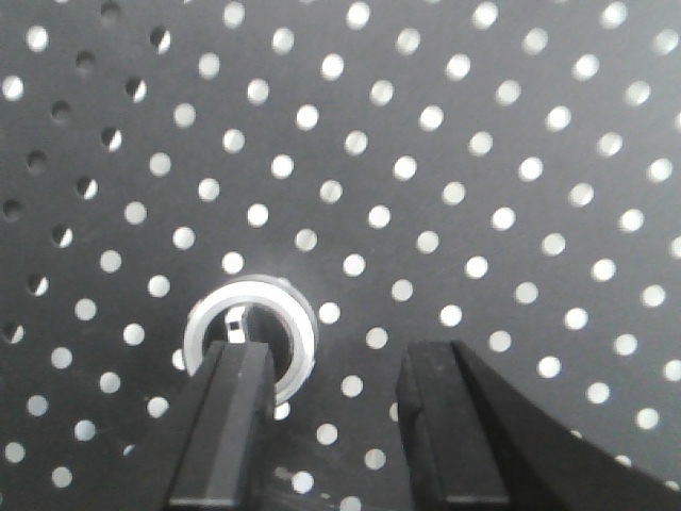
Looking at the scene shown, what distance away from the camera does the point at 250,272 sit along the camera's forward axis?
16.8 centimetres

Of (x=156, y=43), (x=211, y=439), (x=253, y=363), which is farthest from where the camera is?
(x=156, y=43)

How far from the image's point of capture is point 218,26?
162mm

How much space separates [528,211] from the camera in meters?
0.17

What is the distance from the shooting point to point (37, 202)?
166 mm

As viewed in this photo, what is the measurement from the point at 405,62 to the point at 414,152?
0.03 m

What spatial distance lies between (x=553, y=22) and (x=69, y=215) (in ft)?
0.53

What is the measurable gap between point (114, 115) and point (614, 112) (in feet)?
0.51

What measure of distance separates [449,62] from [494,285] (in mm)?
71

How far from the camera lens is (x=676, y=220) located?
167 mm

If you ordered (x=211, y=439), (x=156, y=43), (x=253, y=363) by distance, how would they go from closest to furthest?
1. (x=211, y=439)
2. (x=253, y=363)
3. (x=156, y=43)

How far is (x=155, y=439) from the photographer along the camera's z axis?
8.2cm

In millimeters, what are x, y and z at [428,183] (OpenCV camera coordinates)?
(28, -17, 166)

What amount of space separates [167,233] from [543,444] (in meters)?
0.13

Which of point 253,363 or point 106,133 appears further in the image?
point 106,133

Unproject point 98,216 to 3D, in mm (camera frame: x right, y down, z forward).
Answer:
(-75, -7, 167)

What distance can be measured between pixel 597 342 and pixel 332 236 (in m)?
0.09

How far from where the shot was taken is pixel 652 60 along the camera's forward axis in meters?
0.16

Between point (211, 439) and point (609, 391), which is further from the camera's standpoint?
point (609, 391)

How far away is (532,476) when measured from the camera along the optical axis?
68 millimetres

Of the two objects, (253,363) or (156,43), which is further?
(156,43)

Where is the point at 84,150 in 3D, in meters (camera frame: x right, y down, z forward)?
(-0.079, -0.027, 0.165)

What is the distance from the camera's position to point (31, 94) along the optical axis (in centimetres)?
16.4
